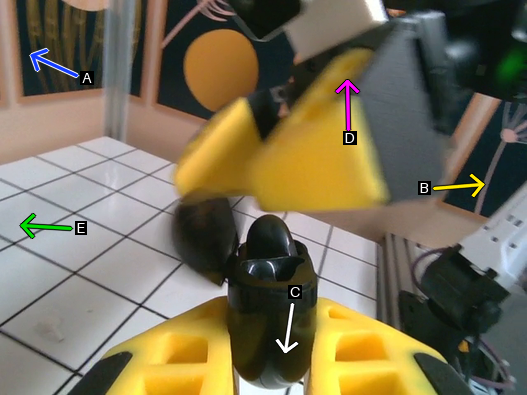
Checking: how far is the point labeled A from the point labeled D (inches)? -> 27.5 inches
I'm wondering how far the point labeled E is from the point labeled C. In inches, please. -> 21.0 inches
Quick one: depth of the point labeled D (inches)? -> 4.0 inches
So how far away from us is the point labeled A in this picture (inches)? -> 23.2 inches
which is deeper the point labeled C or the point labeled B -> the point labeled B
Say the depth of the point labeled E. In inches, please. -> 18.4 inches
